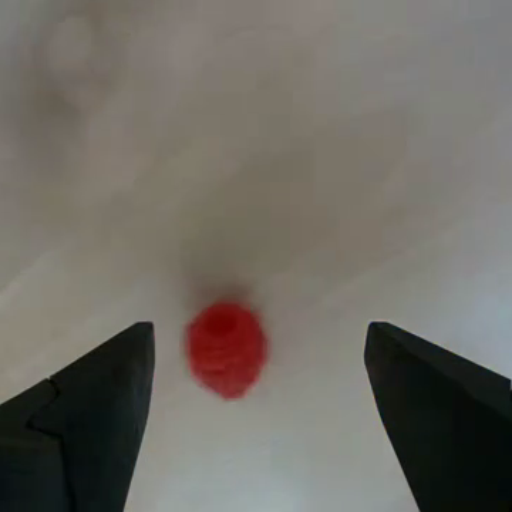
[request] Does the red berry have a width larger than 1 cm? True or false?
[reply] true
